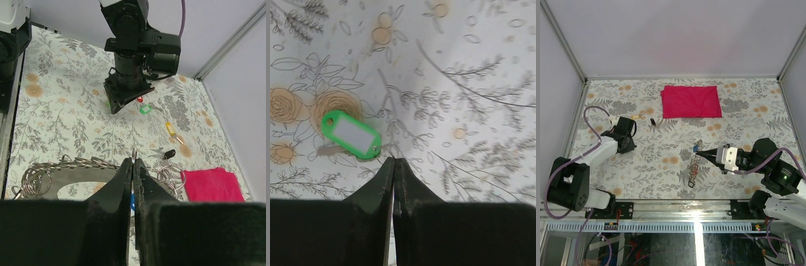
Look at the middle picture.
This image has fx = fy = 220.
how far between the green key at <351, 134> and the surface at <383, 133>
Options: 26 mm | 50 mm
26 mm
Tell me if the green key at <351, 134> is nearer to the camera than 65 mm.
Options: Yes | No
No
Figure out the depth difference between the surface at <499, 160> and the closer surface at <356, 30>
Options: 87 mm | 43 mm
43 mm
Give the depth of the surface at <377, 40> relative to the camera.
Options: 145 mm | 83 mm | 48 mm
145 mm
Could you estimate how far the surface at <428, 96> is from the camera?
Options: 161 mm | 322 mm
161 mm
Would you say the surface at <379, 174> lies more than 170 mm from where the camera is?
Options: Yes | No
No
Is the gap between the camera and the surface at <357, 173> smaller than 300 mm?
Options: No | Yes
Yes
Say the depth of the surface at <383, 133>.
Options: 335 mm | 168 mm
168 mm
